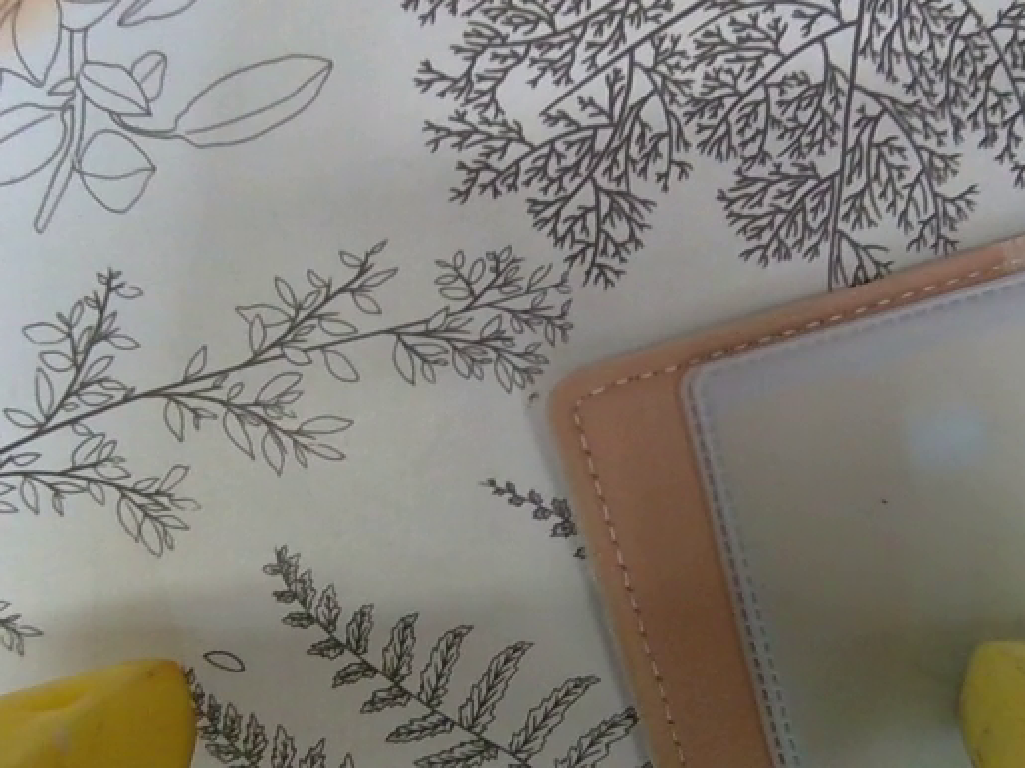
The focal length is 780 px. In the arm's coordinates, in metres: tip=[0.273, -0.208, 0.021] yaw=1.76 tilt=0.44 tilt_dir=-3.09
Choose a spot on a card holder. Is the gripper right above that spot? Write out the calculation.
Card holder: pixel (834, 490)
Spot straight below the gripper: (571, 671)
Gap right in the picture ≈ 0.035 m
Gap up in the picture ≈ 0.023 m
Picture right, in the arm's axes = (cos(yaw), sin(yaw)) = (cos(1.76), sin(1.76)) = (-0.188, 0.982)
Picture up, in the arm's axes = (-sin(yaw), cos(yaw)) = (-0.982, -0.188)
Move = gap right * picture right + gap up * picture up = 0.035 * (-0.188, 0.982) + 0.023 * (-0.982, -0.188) = (-0.029, 0.030) m
New position = tip + move = (0.273, -0.208) + (-0.029, 0.030) = (0.244, -0.178) m
Length of the move = sqrt((-0.029)^2 + 0.030^2) = 0.042 m
Lined up (within 0.02 m)? 0.042 >= 0.02, so no
